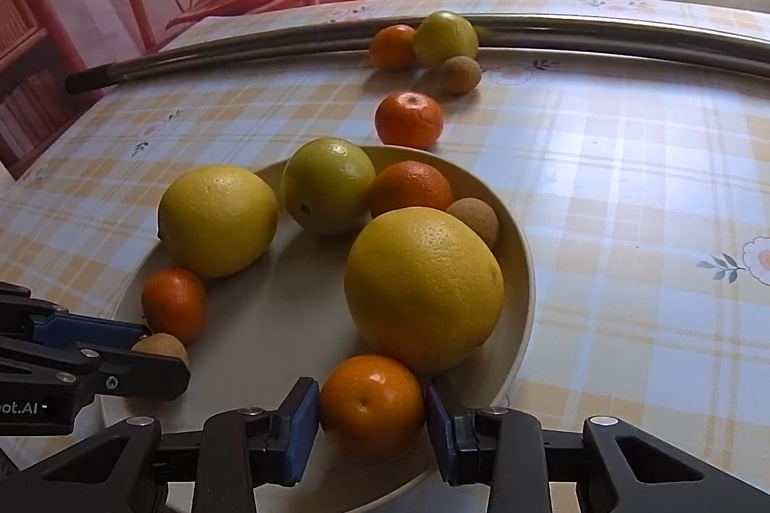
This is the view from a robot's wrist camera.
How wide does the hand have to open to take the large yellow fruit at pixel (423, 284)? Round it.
0.05 m.
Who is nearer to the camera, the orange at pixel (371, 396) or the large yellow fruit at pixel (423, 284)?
The orange.
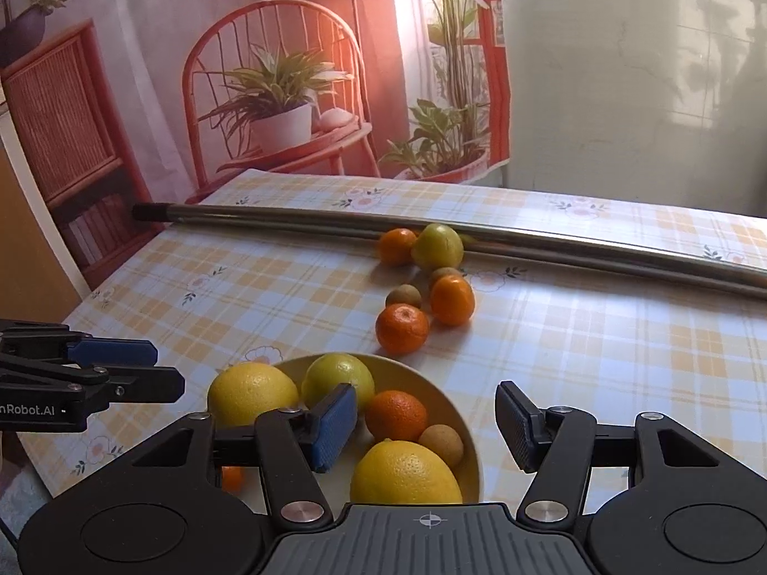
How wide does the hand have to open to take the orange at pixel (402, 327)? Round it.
0.04 m.
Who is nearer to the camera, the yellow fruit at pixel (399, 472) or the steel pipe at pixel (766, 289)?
The yellow fruit.
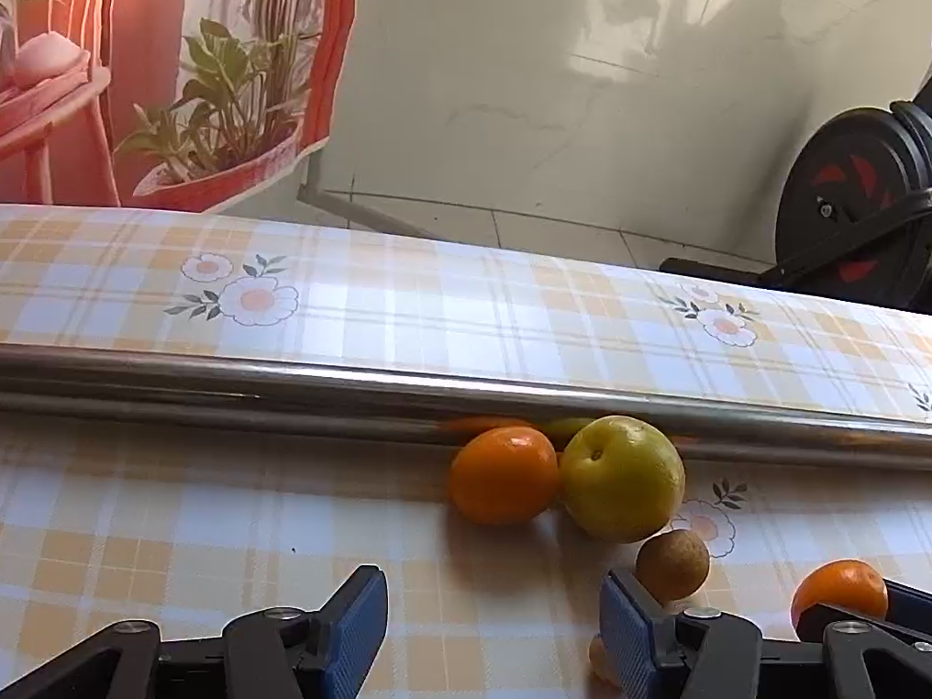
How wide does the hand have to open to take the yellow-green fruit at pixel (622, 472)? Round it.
0.04 m.
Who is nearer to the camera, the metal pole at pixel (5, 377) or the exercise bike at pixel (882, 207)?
The metal pole.
